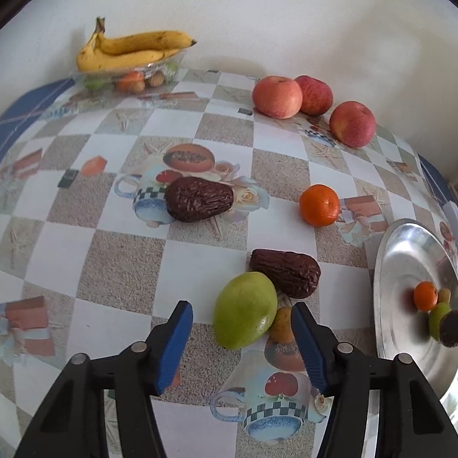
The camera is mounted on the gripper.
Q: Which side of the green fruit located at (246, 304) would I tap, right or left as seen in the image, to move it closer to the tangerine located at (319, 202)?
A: Left.
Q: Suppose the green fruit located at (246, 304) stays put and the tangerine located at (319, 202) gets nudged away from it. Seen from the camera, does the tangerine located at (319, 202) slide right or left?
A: Right.
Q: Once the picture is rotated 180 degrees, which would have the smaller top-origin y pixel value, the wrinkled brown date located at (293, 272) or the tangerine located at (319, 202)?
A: The wrinkled brown date.
